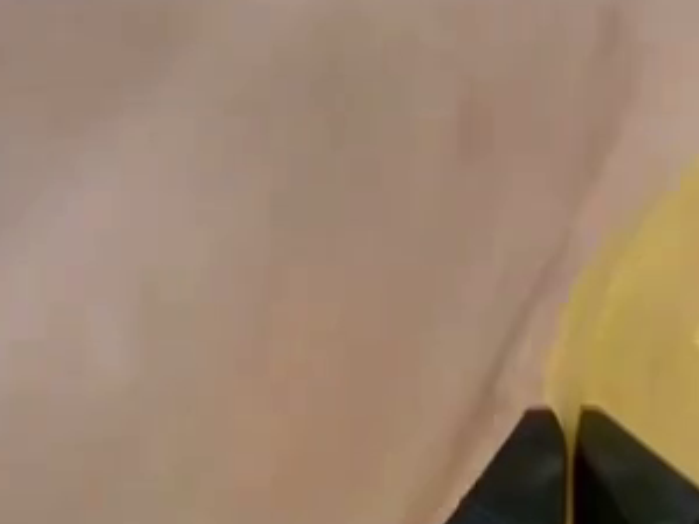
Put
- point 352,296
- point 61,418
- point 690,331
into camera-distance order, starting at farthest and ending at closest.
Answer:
point 352,296, point 61,418, point 690,331

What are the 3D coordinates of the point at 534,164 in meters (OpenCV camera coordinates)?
(0.069, -0.036, 0.276)

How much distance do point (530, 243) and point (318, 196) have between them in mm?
80

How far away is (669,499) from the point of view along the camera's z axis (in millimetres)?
68

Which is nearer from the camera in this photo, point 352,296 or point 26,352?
point 26,352

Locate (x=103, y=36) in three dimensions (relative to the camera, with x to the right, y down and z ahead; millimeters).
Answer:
(-65, -61, 227)

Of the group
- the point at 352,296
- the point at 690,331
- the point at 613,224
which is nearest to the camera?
the point at 690,331

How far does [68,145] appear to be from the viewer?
0.219m

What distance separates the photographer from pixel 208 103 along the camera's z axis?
23.5 centimetres

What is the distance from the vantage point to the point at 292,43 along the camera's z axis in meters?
0.248

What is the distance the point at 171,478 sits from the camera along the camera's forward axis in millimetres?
212

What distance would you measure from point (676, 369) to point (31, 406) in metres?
0.156

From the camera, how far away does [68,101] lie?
0.724 feet

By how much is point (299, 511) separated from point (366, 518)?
0.85 inches

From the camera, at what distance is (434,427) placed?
243 mm

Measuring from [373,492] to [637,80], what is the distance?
0.202 meters

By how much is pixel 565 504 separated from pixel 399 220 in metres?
0.183

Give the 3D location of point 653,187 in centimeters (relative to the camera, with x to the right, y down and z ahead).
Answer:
(12.6, -3.2, 29.9)

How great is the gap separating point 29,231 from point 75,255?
12mm

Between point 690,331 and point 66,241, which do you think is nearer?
point 690,331

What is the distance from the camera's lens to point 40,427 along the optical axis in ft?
0.667

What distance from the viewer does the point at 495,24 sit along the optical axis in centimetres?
28.1
